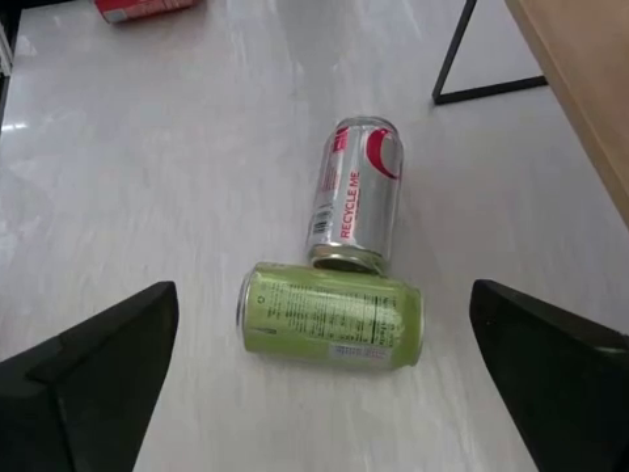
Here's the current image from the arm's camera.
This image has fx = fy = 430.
(1) If tape were laid horizontally from the left edge of the picture, which would it reach only using more tape, the black shelf leg seen at (454,49) or the silver-and-red can seen at (355,194)?
A: the black shelf leg
B: the silver-and-red can
Solution: A
(2) Cutting the photo along a vertical line between the green can seen at (334,315) and the black shelf leg seen at (454,49), which half, left or right, would the black shelf leg seen at (454,49) end up in?
A: right
B: left
Solution: A
